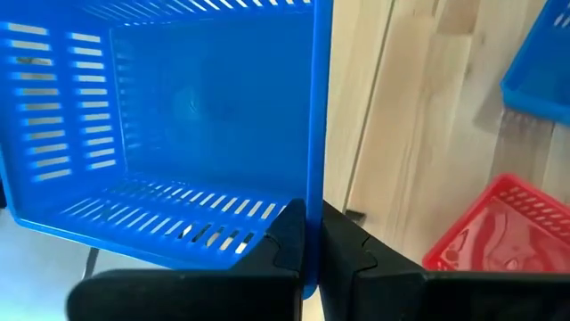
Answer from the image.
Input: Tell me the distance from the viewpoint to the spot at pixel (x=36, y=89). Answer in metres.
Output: 0.161 m
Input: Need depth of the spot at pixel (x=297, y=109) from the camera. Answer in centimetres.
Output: 16.0 cm
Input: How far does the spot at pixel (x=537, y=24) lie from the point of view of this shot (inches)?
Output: 10.3 in
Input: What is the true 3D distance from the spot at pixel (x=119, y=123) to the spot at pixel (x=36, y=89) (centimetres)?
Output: 4.9 cm
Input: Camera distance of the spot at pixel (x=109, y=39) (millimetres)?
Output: 190 mm
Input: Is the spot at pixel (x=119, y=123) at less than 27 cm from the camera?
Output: Yes
